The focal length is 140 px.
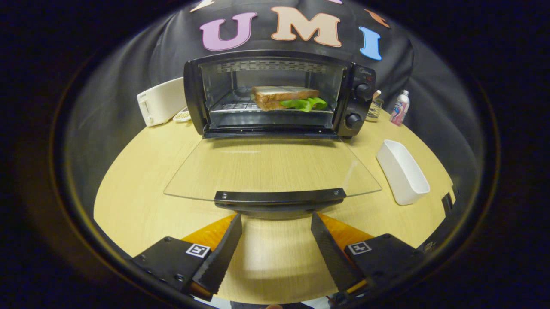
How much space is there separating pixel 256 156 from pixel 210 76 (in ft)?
0.66

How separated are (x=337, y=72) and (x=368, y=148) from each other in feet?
0.66

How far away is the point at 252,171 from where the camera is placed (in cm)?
21.3

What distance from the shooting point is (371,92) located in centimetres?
18.6

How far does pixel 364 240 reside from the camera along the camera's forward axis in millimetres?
73

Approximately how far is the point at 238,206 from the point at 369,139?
0.35m

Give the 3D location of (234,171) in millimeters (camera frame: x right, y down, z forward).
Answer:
(-67, 21, 211)

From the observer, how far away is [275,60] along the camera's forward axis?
202mm

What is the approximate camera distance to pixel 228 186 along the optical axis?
0.19 metres

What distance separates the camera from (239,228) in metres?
0.13

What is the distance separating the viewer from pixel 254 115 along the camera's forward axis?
0.853 feet

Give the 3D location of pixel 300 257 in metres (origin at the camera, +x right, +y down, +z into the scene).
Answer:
(0.024, 0.124, 0.119)

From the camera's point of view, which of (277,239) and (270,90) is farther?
(270,90)

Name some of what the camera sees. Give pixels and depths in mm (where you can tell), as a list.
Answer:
- white tray (403, 171)
- table (275, 257): 119 mm
- handle (279, 197): 139 mm
- toaster oven (279, 94): 203 mm

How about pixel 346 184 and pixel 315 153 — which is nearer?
pixel 346 184

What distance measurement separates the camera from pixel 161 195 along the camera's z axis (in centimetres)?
16.6

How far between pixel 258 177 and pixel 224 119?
0.511ft

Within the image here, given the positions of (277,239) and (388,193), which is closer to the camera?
(277,239)
